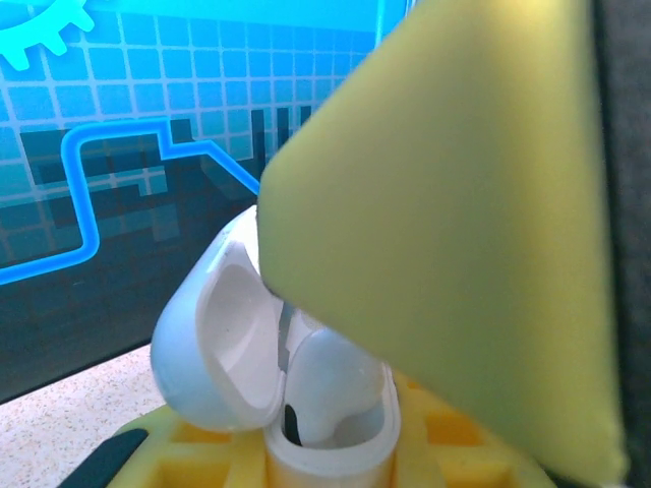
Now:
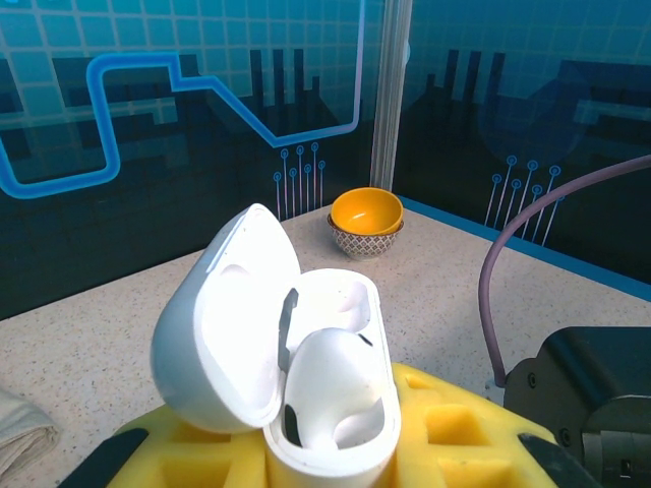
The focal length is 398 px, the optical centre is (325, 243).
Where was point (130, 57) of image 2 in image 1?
[113, 126]
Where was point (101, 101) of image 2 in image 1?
[78, 175]
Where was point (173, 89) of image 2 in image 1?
[162, 158]
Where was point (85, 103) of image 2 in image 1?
[59, 179]
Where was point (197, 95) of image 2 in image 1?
[190, 161]
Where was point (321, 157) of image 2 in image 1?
hidden
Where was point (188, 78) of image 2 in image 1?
[180, 145]
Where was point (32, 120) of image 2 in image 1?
out of view
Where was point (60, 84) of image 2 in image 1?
[29, 161]
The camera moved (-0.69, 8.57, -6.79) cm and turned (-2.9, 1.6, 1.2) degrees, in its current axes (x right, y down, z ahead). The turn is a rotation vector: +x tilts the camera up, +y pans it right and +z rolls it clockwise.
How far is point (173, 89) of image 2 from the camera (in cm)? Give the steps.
Match in image 1: (162, 158)
Lens distortion: small
Without the rotation = (162, 158) rotated by (2.9, -1.6, -1.2) degrees = (145, 139)
Parallax in y = 139 − 89 = 50 px
Pixels from centre = 139 − 243 = -104 px
Depth = (focal length × move down − pixels from centre × move ahead) / parallax = (398 × 8.57 − (-104) × (-6.79)) / 50 = (3410.86 − 706.16) / 50 = 2704.7 / 50 = 54.1 cm
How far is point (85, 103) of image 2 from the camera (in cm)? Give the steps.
Match in image 1: (59, 179)
Lens distortion: small
Without the rotation = (59, 179) rotated by (2.9, -1.6, -1.2) degrees = (38, 163)
Parallax in y = 163 − 103 = 60 px
Pixels from centre = 163 − 243 = -80 px
Depth = (focal length × move down − pixels from centre × move ahead) / parallax = (398 × 8.57 − (-80) × (-6.79)) / 60 = (3410.86 − 543.2) / 60 = 2867.66 / 60 = 47.8 cm
